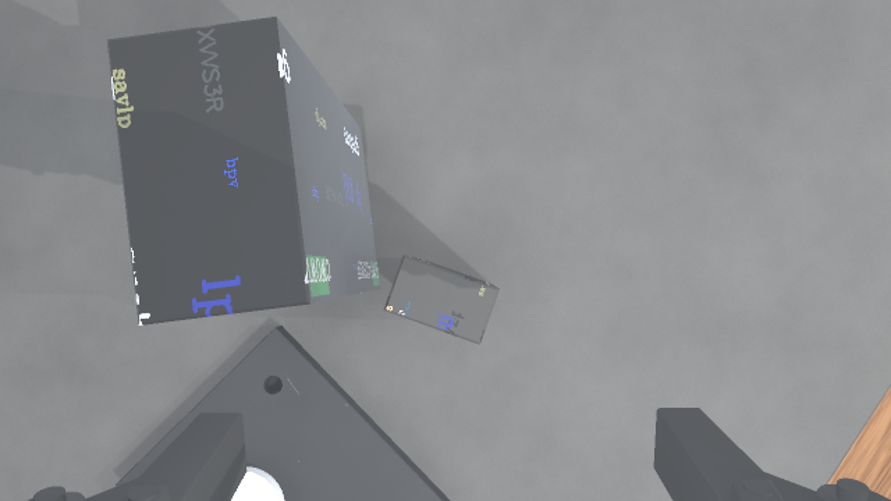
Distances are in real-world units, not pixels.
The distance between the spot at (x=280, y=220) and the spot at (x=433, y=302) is 0.07 m.
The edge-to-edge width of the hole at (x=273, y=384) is 0.01 m.
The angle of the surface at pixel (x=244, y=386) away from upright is 90 degrees.
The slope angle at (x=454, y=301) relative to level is 0 degrees.
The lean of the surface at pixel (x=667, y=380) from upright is 90 degrees.
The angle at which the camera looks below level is 88 degrees.
